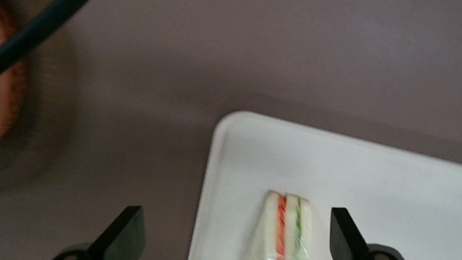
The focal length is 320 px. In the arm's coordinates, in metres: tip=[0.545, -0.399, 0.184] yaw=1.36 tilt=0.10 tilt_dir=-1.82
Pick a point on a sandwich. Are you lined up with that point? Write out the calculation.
Sandwich: pixel (281, 252)
Where the gripper would land: (266, 132)
Error right in the picture ≈ 0.016 m
Error up in the picture ≈ -0.115 m
Picture right, in the arm's axes = (cos(yaw), sin(yaw)) = (cos(1.36), sin(1.36)) = (0.209, 0.978)
Picture up, in the arm's axes = (-sin(yaw), cos(yaw)) = (-0.978, 0.209)
Move = error right × picture right + error up × picture up = 0.016 × (0.209, 0.978) + (-0.115) × (-0.978, 0.209) = (0.116, -0.008) m
Goal = tip + move = (0.545, -0.399) + (0.116, -0.008) = (0.661, -0.407) m
Distance to move = √(0.116² + (-0.008)²) = 0.116 m
Lined up (within 0.02 m)? 0.116 ≥ 0.02, so no
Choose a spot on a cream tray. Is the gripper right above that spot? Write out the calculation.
Cream tray: pixel (407, 187)
Where the gripper would land: (266, 132)
Error right in the picture ≈ 0.151 m
Error up in the picture ≈ -0.060 m
Picture right, in the arm's axes = (cos(yaw), sin(yaw)) = (cos(1.36), sin(1.36)) = (0.209, 0.978)
Picture up, in the arm's axes = (-sin(yaw), cos(yaw)) = (-0.978, 0.209)
Move = error right × picture right + error up × picture up = 0.151 × (0.209, 0.978) + (-0.060) × (-0.978, 0.209) = (0.090, 0.135) m
Goal = tip + move = (0.545, -0.399) + (0.090, 0.135) = (0.635, -0.264) m
Distance to move = √(0.090² + 0.135²) = 0.162 m
Lined up (within 0.02 m)? 0.162 ≥ 0.02, so no
